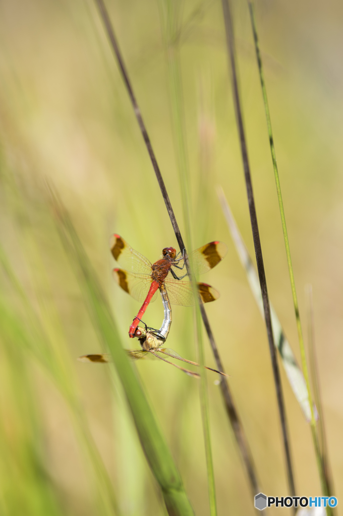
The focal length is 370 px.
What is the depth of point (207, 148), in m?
0.177
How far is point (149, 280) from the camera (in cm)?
17.0
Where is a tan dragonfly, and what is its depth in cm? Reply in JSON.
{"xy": [153, 344], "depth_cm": 13.2}
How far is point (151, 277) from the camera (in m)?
0.169
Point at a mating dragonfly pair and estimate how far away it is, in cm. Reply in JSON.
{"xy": [169, 291], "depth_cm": 16.6}
